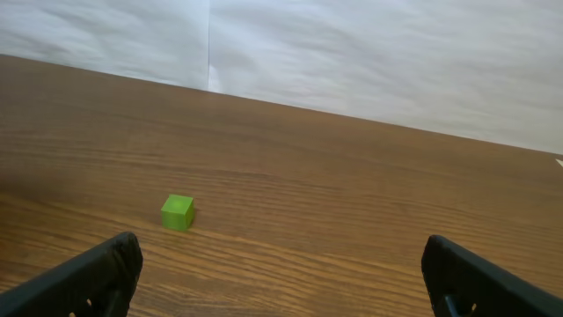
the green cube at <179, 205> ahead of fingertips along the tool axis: 0.177 metres
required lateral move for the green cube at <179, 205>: left
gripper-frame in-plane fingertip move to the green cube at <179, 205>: 0.113 metres left / 0.116 metres down
